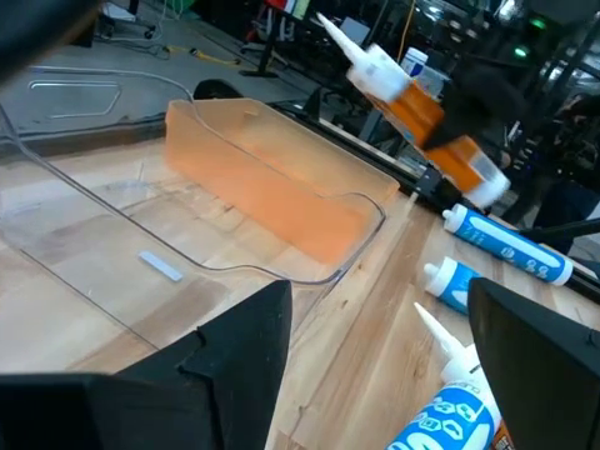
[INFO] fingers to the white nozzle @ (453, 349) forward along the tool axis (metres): 0.197
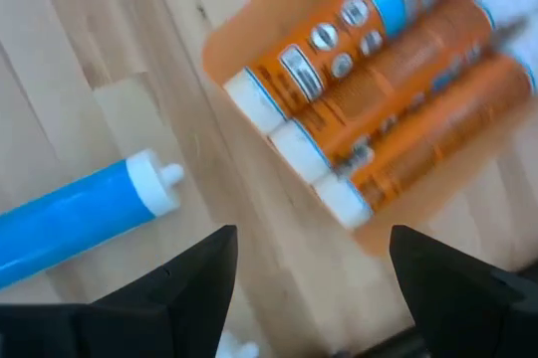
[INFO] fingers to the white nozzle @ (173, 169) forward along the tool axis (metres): 0.123
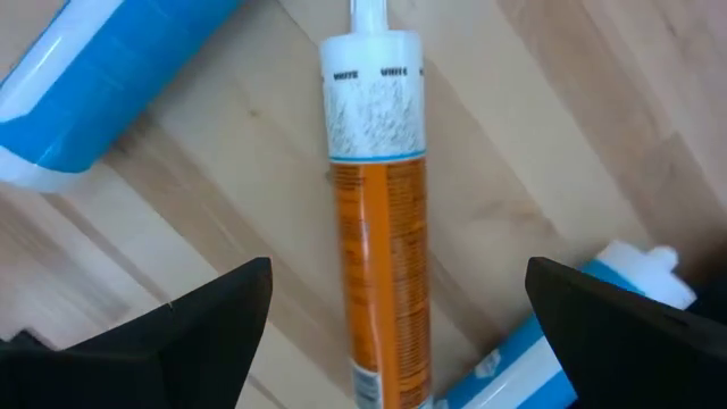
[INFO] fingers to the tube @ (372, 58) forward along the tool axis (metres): 0.073
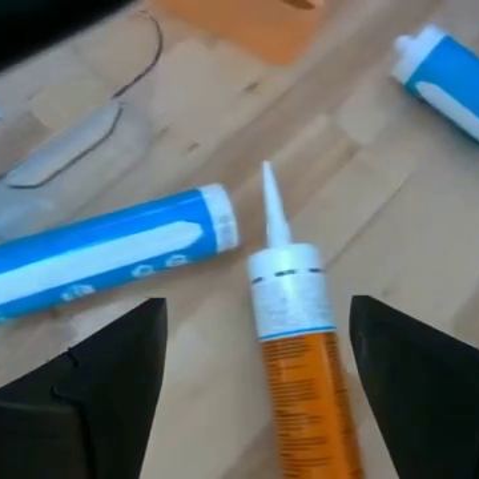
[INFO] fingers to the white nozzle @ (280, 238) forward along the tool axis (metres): 0.180
